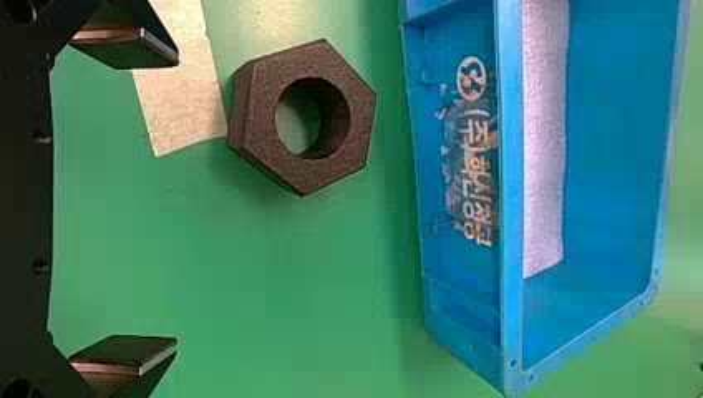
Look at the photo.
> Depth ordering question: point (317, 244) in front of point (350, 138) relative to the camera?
Nope
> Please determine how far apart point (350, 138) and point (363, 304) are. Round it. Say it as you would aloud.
Seventeen centimetres
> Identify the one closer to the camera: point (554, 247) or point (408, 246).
Point (408, 246)
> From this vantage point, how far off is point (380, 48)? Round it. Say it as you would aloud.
Twenty-nine centimetres
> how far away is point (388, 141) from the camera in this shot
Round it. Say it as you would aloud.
Thirty-one centimetres
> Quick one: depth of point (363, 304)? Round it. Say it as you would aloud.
Thirty-three centimetres
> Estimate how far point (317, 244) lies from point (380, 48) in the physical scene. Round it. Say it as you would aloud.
Seventeen centimetres
